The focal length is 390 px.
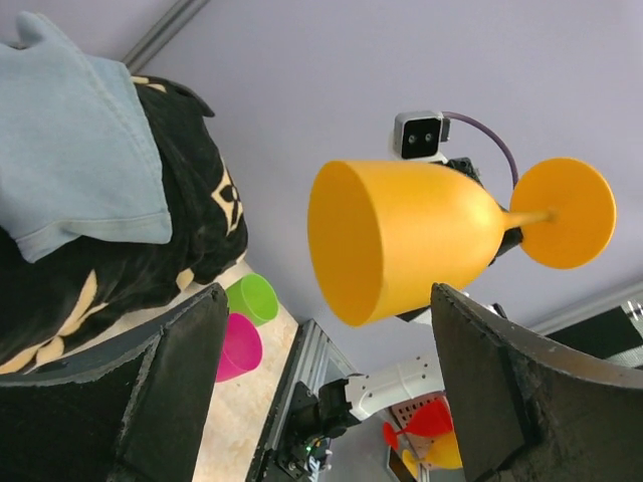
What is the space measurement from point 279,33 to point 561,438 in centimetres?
85.0

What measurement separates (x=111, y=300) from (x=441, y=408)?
0.884 m

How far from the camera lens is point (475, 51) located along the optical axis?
736 millimetres

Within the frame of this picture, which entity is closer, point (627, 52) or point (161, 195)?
point (161, 195)

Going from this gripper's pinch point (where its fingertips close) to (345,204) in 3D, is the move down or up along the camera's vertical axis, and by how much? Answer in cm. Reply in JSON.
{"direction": "up", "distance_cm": 3.8}

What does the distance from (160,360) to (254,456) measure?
0.677 metres

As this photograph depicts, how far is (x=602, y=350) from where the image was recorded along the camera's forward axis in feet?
3.373

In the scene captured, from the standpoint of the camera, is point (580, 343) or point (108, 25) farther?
point (580, 343)

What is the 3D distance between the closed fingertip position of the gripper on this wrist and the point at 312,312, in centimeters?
91.7

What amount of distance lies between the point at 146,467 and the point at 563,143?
2.951 feet

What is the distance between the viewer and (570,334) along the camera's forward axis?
1035mm

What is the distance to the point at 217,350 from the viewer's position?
0.137 m

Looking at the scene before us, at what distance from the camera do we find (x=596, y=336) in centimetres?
101.9

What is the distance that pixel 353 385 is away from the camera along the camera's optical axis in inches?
28.43

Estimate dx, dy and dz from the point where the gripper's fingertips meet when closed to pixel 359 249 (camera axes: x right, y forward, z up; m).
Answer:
(0.015, 0.040, 0.015)

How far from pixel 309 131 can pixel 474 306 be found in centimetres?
78.3

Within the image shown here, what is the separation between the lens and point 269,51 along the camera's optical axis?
79.3cm

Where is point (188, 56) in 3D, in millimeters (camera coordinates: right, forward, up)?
(-291, 819, 389)

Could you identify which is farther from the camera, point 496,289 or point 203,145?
point 496,289

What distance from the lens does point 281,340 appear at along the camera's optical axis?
899 mm

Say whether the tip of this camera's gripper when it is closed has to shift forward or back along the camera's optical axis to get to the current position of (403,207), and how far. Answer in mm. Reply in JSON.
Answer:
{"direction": "forward", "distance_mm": 34}

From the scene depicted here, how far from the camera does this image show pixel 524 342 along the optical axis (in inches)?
3.46

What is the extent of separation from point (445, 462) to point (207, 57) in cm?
117.7

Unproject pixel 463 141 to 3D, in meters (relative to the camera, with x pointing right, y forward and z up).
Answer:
(0.282, 0.806, 0.207)

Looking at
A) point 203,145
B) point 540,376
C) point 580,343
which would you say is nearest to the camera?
point 540,376

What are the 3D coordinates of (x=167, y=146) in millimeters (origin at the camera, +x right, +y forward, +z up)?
(-218, 535, 131)

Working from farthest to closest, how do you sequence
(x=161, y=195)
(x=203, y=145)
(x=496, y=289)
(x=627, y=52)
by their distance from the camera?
(x=496, y=289) > (x=627, y=52) > (x=203, y=145) > (x=161, y=195)
